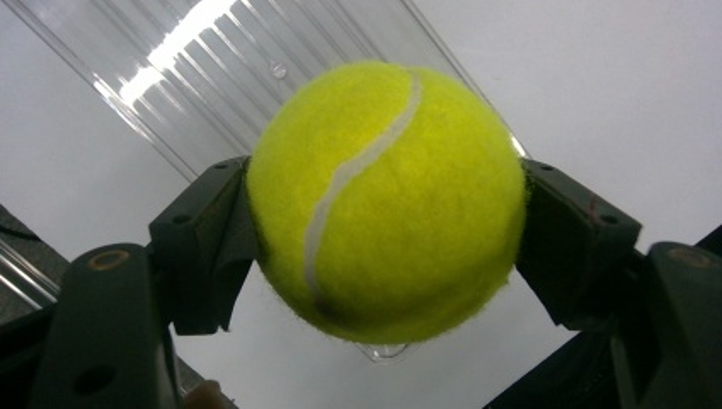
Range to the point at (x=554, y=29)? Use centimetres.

19.9 centimetres

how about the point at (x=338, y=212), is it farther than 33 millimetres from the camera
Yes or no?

yes

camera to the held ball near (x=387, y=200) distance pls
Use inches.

2.4 inches

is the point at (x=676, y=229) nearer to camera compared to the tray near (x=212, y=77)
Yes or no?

no

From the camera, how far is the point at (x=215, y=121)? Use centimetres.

19.7 centimetres

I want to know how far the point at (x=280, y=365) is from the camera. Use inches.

9.1 inches

